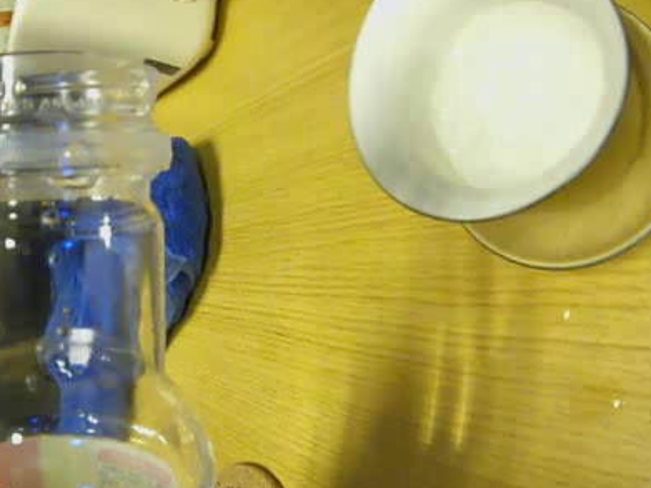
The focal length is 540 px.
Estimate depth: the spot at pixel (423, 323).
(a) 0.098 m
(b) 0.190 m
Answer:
(b) 0.190 m
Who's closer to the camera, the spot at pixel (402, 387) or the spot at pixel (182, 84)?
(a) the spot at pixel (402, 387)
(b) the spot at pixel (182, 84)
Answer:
(a) the spot at pixel (402, 387)
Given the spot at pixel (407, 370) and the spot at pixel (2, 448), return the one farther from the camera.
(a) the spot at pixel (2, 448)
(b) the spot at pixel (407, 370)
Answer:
(b) the spot at pixel (407, 370)
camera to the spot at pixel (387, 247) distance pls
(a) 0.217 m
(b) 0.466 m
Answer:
(a) 0.217 m
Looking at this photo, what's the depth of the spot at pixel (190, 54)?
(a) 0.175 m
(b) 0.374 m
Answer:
(b) 0.374 m
